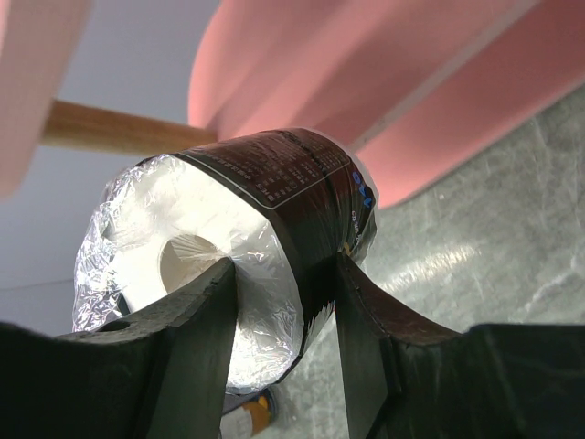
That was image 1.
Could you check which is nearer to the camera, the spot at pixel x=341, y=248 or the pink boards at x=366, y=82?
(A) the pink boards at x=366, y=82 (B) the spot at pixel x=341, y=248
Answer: B
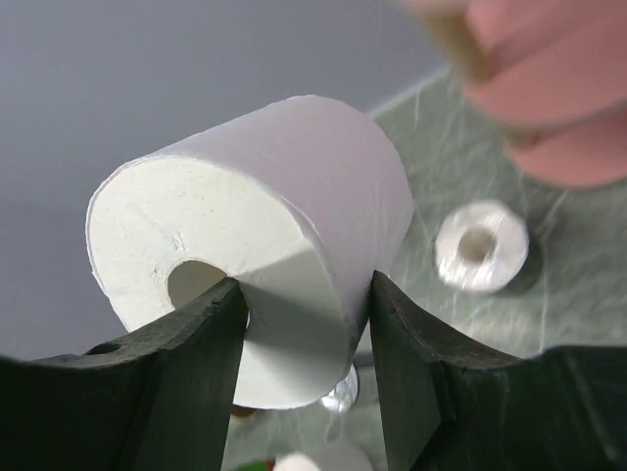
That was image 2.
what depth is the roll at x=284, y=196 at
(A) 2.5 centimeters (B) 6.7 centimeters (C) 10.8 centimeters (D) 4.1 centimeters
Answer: C
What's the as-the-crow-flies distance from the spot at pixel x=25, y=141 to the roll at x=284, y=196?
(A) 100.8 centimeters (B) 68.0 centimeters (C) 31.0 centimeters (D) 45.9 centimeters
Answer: B
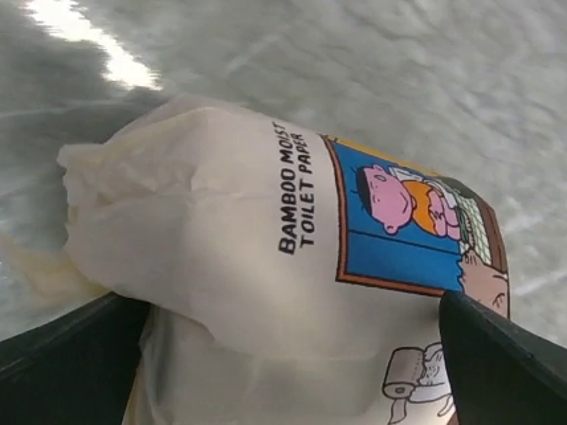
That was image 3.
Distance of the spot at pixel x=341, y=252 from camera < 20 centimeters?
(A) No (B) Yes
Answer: B
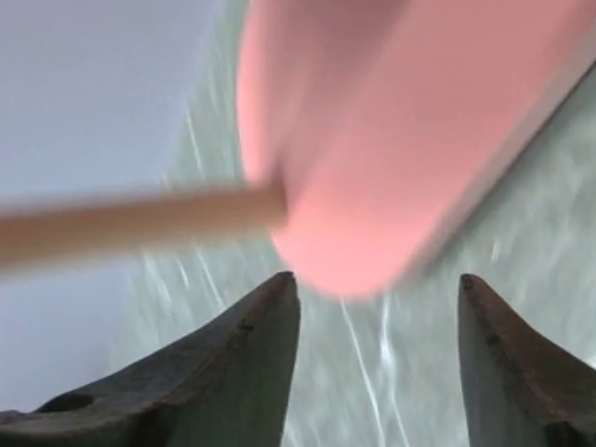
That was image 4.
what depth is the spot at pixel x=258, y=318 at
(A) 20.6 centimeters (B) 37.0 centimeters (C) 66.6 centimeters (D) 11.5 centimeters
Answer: D
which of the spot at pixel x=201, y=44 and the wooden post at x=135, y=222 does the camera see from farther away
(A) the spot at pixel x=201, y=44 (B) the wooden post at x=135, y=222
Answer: A
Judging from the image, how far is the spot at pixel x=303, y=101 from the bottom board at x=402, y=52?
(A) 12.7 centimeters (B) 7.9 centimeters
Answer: B
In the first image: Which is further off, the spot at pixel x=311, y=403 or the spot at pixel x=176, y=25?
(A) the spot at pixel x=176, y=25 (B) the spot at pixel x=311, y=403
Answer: B
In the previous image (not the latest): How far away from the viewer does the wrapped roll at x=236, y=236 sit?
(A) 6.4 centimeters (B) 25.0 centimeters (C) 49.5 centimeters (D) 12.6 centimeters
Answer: D
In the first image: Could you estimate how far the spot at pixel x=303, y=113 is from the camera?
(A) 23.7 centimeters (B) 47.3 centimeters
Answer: A
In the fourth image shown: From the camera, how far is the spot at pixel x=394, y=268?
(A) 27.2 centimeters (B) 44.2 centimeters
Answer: A
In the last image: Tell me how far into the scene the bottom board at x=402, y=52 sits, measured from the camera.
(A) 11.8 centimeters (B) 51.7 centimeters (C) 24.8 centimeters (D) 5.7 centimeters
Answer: C
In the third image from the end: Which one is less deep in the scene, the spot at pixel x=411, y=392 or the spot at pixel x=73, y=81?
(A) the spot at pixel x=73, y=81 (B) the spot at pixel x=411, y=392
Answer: B
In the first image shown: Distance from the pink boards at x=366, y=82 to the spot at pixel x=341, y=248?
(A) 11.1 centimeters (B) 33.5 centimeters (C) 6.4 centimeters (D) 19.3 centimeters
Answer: A
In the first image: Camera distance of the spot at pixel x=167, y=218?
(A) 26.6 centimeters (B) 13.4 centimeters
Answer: B
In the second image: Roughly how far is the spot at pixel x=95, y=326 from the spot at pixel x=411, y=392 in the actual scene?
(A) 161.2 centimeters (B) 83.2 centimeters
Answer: B
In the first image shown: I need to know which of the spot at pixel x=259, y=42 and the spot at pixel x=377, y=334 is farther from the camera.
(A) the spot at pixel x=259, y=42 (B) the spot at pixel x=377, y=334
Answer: A
